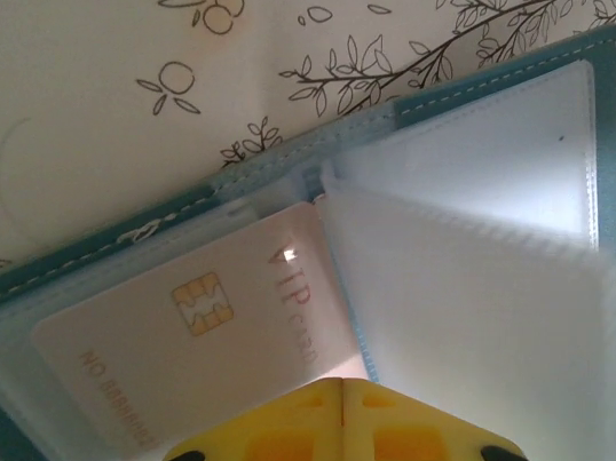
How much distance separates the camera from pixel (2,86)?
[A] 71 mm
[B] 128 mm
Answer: A
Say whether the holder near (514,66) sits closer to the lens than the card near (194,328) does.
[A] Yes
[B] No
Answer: B
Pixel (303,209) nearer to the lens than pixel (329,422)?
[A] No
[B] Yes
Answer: A
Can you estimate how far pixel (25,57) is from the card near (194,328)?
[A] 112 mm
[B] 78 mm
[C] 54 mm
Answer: C
